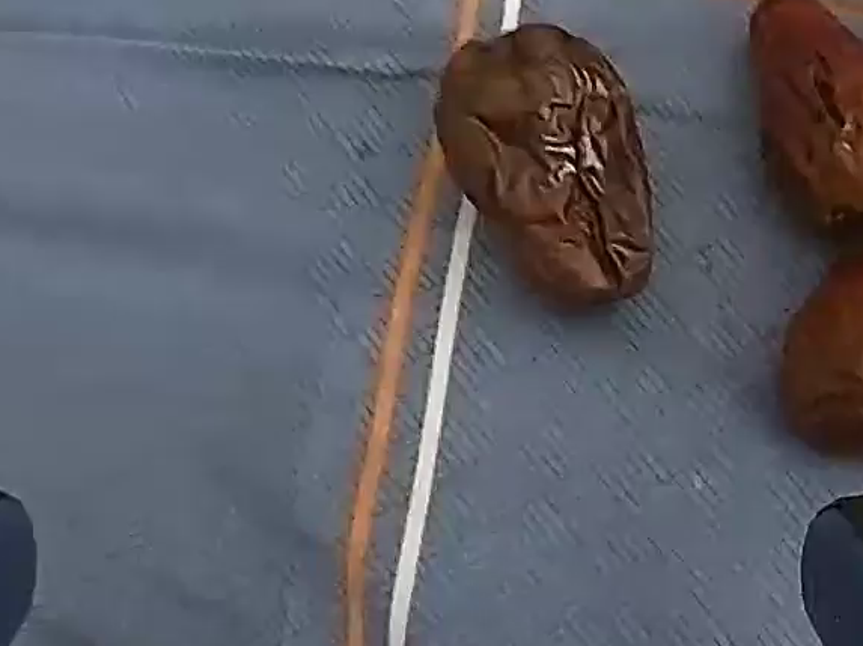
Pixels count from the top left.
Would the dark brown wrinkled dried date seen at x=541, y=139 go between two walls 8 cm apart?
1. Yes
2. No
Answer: 1
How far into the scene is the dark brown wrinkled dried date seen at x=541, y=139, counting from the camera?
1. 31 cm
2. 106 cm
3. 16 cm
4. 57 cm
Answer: 3
